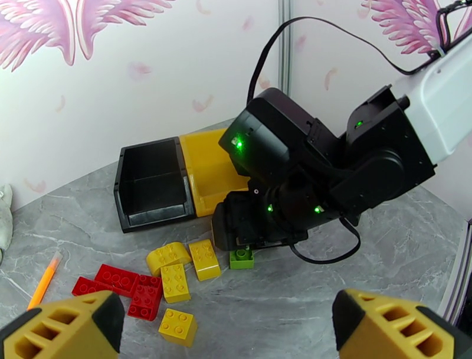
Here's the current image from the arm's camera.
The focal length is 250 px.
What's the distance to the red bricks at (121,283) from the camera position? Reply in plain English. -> 28.6 centimetres.
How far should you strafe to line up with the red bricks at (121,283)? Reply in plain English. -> Just about 14.3 centimetres left.
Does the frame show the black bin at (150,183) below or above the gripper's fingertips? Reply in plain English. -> In the frame, the black bin at (150,183) is above the gripper's fingertips.
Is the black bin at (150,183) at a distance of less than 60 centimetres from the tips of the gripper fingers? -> yes
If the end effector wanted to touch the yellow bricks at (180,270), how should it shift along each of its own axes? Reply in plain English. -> Go 6.5 centimetres left, 15.7 centimetres down and 16.6 centimetres forward.
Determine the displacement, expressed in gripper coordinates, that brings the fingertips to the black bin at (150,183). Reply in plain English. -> Using the gripper's own axes, the move from the fingertips to the black bin at (150,183) is 16.0 centimetres left, 13.8 centimetres down and 37.9 centimetres forward.
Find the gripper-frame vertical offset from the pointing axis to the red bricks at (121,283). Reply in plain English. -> For the arm to point straight at the red bricks at (121,283), its up/down shift in the tool frame is 16.3 centimetres down.
